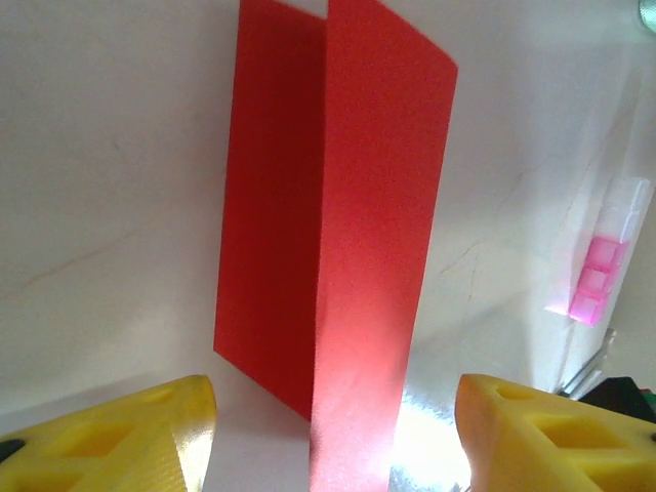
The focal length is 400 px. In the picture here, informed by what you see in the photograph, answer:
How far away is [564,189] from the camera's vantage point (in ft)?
0.954

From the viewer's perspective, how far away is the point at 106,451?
0.239ft

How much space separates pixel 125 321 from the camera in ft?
0.339

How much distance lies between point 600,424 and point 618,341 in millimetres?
708

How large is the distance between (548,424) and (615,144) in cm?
36.3

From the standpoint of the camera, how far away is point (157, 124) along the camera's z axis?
0.095 meters

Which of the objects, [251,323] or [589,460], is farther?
[251,323]

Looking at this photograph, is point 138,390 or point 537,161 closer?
point 138,390

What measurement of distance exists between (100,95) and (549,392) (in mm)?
511

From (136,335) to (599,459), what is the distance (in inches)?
4.04

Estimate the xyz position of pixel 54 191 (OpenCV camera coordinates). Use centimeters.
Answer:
(-5.8, -1.2, 8.5)

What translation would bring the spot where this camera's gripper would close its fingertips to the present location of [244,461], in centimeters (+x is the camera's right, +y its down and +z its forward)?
(-3.3, 4.5, 5.5)

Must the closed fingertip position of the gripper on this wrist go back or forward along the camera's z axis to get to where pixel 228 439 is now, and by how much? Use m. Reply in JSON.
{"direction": "forward", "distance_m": 0.046}

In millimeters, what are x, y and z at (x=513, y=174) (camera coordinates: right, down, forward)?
(105, -40, 228)

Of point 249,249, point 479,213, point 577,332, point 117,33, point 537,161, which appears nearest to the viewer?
point 117,33

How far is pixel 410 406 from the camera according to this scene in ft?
0.743

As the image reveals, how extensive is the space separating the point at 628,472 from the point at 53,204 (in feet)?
0.372

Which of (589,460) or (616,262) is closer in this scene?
(589,460)

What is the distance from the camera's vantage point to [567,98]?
0.812 ft

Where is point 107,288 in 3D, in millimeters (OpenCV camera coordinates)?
(-54, 11, 98)

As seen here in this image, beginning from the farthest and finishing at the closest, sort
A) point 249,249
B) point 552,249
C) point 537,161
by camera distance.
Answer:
point 552,249 → point 537,161 → point 249,249

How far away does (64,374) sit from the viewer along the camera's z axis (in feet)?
0.318

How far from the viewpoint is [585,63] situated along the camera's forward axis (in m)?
0.251

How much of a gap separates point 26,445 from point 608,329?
0.759m

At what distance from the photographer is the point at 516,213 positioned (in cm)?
24.7

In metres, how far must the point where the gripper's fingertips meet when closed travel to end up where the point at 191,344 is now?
0.049

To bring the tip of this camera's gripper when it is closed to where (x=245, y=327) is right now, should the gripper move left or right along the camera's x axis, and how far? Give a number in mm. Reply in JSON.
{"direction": "left", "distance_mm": 25}
